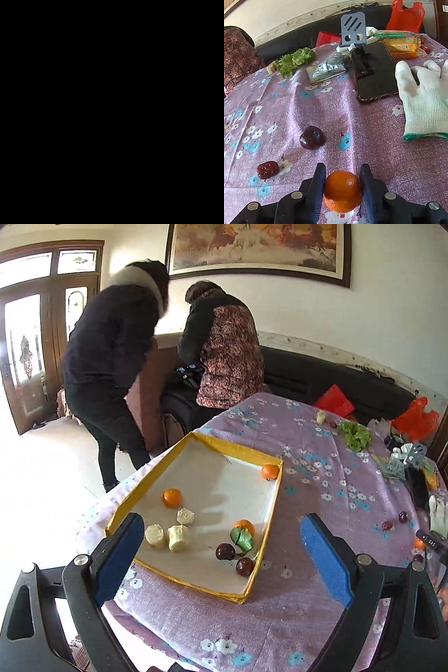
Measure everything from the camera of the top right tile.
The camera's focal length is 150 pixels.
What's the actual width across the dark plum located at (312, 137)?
Roughly 3.0 cm.
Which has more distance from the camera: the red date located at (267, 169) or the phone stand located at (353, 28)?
Looks like the phone stand.
